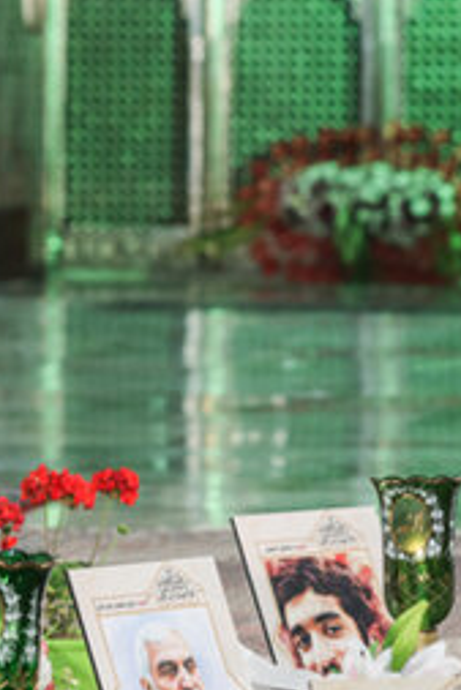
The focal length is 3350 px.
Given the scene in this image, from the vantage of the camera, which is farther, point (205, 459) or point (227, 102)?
point (227, 102)

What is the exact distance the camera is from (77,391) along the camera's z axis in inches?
479

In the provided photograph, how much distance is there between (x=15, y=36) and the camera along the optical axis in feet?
62.9

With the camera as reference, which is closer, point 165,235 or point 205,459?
point 205,459

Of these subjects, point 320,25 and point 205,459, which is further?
point 320,25

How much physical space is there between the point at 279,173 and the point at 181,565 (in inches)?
547

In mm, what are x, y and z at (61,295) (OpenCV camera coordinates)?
(-903, -262, 17907)

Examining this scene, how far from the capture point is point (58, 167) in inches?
783

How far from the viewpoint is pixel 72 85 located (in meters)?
20.0

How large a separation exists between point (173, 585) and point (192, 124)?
49.3 ft

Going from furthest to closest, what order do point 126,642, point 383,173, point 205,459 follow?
point 383,173 → point 205,459 → point 126,642

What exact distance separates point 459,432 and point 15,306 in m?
6.36

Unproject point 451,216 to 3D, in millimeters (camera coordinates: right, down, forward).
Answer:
(1211, -702, 18393)

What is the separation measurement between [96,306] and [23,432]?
627cm

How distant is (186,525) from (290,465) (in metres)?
1.27

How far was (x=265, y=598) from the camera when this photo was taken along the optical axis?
16.7 feet

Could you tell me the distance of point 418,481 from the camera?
4.65 meters

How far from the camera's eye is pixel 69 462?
990 cm

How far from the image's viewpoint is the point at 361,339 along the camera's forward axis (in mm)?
14776

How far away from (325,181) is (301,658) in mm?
13391

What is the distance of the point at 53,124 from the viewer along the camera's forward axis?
65.0 feet

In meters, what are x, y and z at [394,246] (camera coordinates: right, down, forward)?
(0.90, -0.54, 18.55)

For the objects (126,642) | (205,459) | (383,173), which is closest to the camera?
(126,642)
